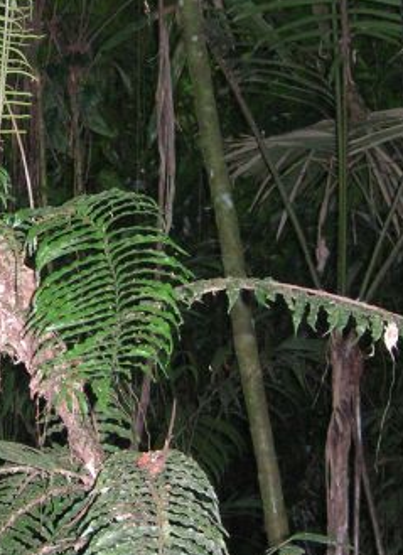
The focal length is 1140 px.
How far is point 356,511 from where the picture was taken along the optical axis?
1730mm

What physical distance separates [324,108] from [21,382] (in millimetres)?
894

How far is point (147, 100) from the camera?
300 centimetres

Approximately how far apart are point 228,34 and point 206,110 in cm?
57

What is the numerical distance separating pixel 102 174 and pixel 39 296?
2.33 metres

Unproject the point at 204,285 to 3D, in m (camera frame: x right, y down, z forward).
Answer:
(0.00, 0.01, 1.00)

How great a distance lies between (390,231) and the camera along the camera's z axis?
210cm

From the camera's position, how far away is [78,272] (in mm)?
953

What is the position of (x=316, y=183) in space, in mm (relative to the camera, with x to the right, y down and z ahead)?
(236, -195, 2433)

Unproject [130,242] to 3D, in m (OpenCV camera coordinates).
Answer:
(-0.06, -0.03, 0.92)

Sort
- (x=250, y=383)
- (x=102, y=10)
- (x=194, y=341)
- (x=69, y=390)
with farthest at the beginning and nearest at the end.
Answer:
(x=194, y=341) → (x=102, y=10) → (x=250, y=383) → (x=69, y=390)

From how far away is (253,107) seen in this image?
131 inches

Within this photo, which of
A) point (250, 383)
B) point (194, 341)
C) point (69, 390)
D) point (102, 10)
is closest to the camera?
point (69, 390)

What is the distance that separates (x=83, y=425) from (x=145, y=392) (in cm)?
66

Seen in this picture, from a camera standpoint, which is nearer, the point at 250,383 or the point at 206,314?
the point at 250,383

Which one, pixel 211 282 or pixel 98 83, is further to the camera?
pixel 98 83

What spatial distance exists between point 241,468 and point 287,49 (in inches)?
79.0

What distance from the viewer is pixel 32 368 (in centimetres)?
100

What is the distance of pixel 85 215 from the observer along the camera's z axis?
95 centimetres

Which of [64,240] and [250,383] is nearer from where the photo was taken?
[64,240]

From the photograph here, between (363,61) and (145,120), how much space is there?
1.87ft

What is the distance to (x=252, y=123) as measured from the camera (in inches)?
75.1

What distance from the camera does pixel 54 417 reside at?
1109mm
